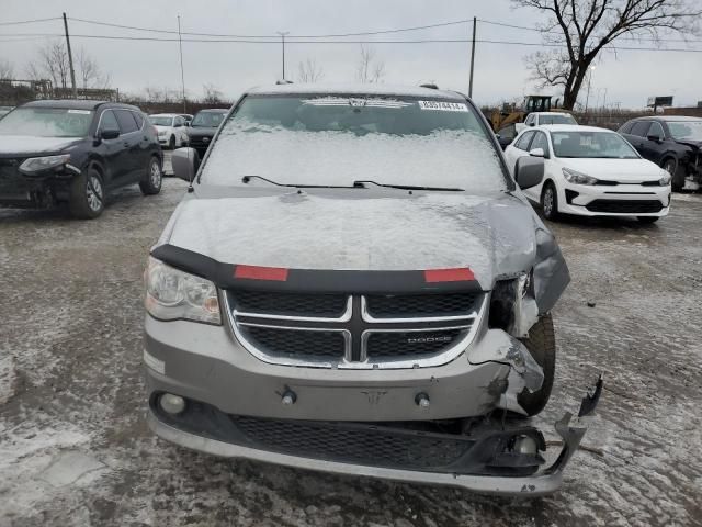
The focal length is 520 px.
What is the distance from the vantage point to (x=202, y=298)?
2059mm

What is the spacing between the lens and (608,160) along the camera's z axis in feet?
27.1

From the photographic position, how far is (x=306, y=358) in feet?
6.46

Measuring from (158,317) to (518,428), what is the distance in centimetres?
148

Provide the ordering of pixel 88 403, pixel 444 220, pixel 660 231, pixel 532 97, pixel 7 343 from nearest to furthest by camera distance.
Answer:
pixel 444 220, pixel 88 403, pixel 7 343, pixel 660 231, pixel 532 97

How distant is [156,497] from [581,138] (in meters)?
8.91

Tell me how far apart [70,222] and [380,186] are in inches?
245

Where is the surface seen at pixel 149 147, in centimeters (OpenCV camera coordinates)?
(-382, -220, 990)

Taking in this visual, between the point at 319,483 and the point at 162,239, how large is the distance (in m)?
1.29

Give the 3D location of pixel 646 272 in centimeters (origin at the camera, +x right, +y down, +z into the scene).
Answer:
(330, 10, 582)

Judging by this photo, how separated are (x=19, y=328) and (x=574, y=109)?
38.9 metres

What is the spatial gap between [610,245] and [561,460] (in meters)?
5.83

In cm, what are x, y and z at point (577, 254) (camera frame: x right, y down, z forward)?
(284, -12, 654)

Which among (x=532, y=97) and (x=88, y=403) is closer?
(x=88, y=403)

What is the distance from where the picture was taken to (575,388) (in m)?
3.25

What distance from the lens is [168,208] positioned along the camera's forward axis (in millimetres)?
8906

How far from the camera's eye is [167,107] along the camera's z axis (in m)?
44.6

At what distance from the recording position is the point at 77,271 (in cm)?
534

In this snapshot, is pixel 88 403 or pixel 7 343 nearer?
pixel 88 403

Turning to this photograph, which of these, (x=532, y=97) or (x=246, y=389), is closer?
(x=246, y=389)

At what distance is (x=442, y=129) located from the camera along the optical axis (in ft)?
10.9

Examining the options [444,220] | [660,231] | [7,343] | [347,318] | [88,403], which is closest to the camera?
[347,318]

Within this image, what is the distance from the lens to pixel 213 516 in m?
2.14
